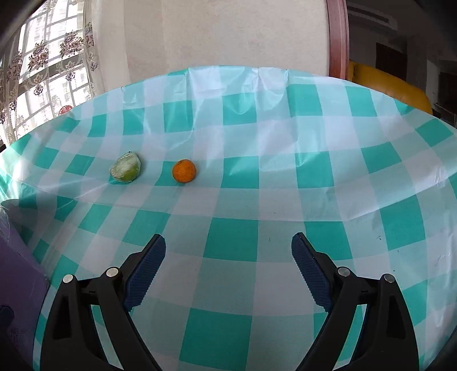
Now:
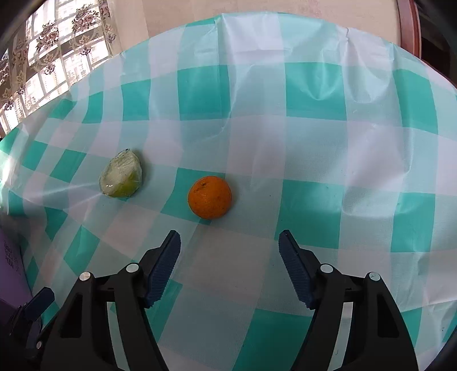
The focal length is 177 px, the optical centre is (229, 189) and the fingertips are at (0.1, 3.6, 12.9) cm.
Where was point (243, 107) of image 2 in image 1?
[200, 123]
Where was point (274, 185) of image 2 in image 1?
[219, 161]
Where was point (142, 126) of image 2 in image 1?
[139, 138]
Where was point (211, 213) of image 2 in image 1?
[186, 179]
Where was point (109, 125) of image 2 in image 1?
[111, 138]
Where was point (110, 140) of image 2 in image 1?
[113, 148]
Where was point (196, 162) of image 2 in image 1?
[174, 156]
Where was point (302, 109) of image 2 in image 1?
[232, 120]
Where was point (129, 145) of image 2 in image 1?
[130, 150]
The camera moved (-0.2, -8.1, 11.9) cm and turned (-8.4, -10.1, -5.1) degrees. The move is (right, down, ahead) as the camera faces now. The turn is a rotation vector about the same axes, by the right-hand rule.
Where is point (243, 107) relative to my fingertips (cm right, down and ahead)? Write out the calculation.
Same point in image 1: (200, 123)
Lens distortion: small
Corrected for the turn = (200, 123) rotated by (8.4, 10.1, 5.1) degrees = (238, 91)
Parallax in y = 91 - 107 = -16 px
Pixels from centre = 91 - 189 = -98 px
Depth = (focal length * move down - pixels from centre * move ahead) / parallax = (177 * (-8.1) - (-98) * 11.9) / (-16) = (-1433.7 - (-1166.2)) / (-16) = -267.5 / (-16) = 16.7 cm
Right of the camera: about 1.4 cm
Down from the camera: about -8.5 cm
Offset = (right, down, depth) - fingertips = (1.4, -8.5, 16.7) - (0.1, 3.6, 12.9) = (1.3, -12.1, 3.8) cm
Between the fingers? no
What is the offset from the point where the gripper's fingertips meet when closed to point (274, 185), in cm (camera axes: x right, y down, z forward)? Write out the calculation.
Same point in image 1: (219, 161)
Lens distortion: small
Corrected for the turn = (219, 161) rotated by (8.4, 10.1, 5.1) degrees = (254, 134)
Parallax in y = 134 - 185 = -51 px
Pixels from centre = 134 - 189 = -55 px
Depth = (focal length * move down - pixels from centre * move ahead) / parallax = (177 * (-8.1) - (-55) * 11.9) / (-51) = (-1433.7 - (-654.5)) / (-51) = -779.2 / (-51) = 15.3 cm
Right of the camera = (x - centre x) * depth / focal length = (274 - 229) * 15.3 / 177 = 3.9 cm
Down from the camera = (y - centre y) * depth / focal length = (185 - 189) * 15.3 / 177 = -0.3 cm
Offset = (right, down, depth) - fingertips = (3.9, -0.3, 15.3) - (0.1, 3.6, 12.9) = (3.8, -3.9, 2.4) cm
Between the fingers? no
